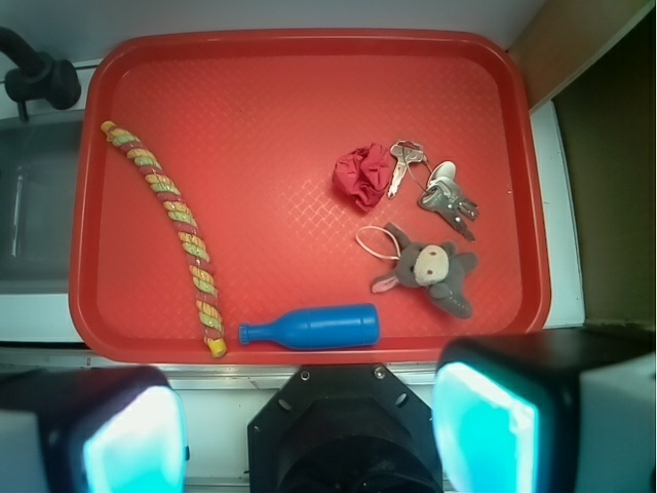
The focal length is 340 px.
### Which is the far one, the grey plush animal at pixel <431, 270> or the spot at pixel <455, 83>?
The spot at pixel <455, 83>

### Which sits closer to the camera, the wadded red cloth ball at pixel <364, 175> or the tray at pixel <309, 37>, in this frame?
The wadded red cloth ball

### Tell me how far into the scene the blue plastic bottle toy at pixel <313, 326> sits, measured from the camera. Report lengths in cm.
25.5 cm

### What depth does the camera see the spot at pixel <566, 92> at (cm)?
30.1 cm

